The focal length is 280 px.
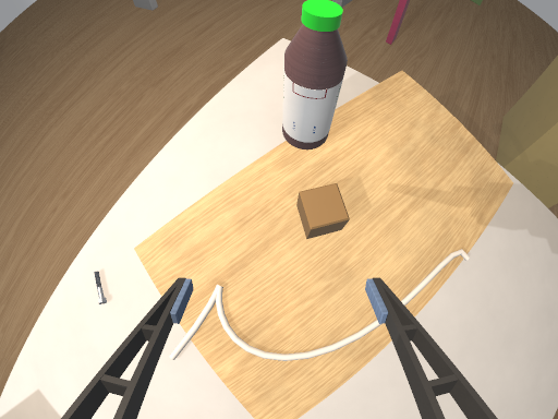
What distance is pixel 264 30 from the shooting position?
4.461ft

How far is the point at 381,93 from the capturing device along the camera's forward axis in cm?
34.3

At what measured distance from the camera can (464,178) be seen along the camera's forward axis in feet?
0.99

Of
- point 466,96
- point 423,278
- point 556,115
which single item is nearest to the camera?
point 423,278

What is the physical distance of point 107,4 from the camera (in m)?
1.61

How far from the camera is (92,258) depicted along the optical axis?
265mm

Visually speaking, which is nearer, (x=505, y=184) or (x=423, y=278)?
(x=423, y=278)

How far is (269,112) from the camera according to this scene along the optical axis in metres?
0.33

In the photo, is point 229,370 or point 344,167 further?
point 344,167

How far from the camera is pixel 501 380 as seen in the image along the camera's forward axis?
21.4 cm

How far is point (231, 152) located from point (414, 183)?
0.21 m

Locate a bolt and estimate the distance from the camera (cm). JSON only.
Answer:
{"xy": [99, 289], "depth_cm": 24.6}

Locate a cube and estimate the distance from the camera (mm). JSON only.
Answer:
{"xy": [322, 211], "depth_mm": 245}

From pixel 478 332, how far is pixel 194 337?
0.30 m

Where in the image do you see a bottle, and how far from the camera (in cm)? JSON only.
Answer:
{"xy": [313, 75], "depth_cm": 20.4}

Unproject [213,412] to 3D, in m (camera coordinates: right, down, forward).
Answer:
(-0.063, 0.193, 0.215)

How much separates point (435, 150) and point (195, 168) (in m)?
0.29

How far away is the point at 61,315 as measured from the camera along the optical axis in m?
0.24

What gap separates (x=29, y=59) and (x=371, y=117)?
2659 mm

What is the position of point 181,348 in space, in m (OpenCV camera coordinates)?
(-0.091, 0.130, 0.231)
